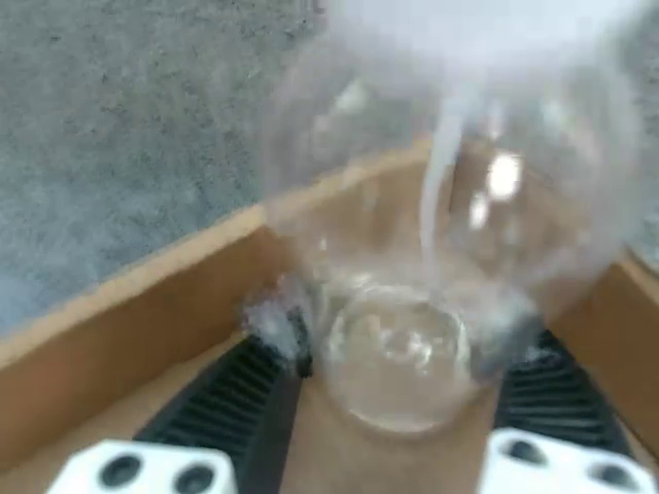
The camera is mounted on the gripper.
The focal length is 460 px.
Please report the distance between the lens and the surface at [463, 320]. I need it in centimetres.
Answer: Relative to the camera, the surface at [463, 320] sits at a depth of 11.5 centimetres.
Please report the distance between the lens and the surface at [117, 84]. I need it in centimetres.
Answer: Relative to the camera, the surface at [117, 84] sits at a depth of 19.0 centimetres.
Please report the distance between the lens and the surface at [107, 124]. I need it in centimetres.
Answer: Relative to the camera, the surface at [107, 124] sits at a depth of 18.0 centimetres.
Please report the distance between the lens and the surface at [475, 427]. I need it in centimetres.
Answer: Relative to the camera, the surface at [475, 427] sits at a depth of 11.6 centimetres.
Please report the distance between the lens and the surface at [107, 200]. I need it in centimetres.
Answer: Relative to the camera, the surface at [107, 200] sits at a depth of 16.2 centimetres.
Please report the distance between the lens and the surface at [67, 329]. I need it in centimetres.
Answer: Relative to the camera, the surface at [67, 329] sits at a depth of 9.6 centimetres.
